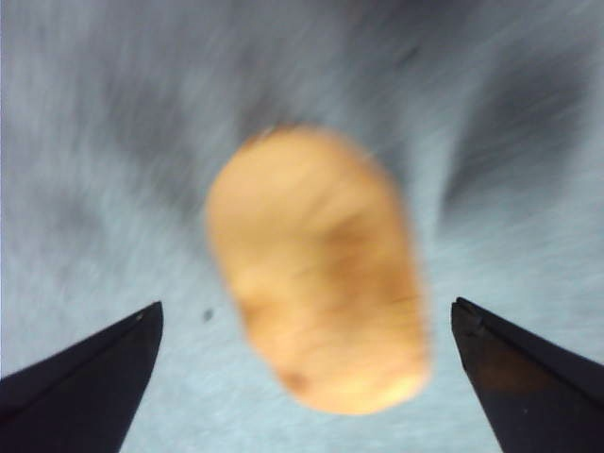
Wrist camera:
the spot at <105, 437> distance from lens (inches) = 4
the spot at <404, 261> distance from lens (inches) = 5
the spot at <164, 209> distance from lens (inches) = 6
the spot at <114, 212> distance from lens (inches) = 6
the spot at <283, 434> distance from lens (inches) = 8
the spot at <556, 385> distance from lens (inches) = 3
